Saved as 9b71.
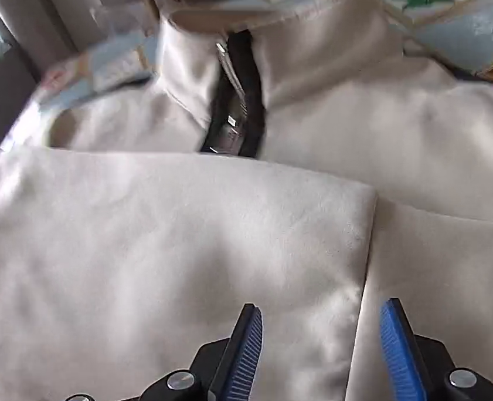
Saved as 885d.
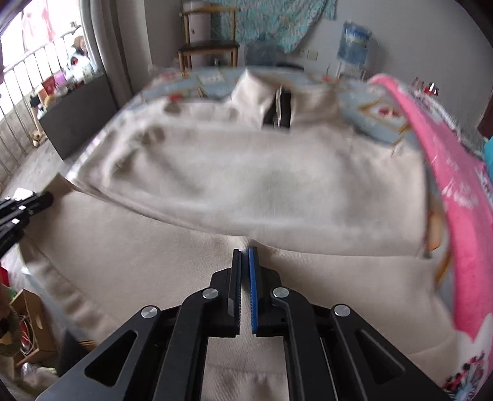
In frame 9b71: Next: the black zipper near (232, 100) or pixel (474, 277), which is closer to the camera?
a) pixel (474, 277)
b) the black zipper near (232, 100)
a
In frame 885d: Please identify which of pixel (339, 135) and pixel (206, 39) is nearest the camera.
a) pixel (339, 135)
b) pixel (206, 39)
a
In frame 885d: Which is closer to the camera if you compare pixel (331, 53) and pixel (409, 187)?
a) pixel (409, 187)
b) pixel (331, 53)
a
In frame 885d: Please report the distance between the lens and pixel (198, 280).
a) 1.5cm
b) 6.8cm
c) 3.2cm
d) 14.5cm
d
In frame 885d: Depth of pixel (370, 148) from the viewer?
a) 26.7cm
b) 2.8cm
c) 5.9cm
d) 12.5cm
a
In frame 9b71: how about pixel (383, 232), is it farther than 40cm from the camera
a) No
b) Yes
a
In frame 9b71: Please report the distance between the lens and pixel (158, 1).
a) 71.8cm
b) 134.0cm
b
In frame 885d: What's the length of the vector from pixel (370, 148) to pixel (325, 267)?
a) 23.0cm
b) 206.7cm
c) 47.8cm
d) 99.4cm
a
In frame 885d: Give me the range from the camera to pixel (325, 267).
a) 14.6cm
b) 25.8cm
a
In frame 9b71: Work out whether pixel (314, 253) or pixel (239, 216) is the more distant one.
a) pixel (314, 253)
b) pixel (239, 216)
b
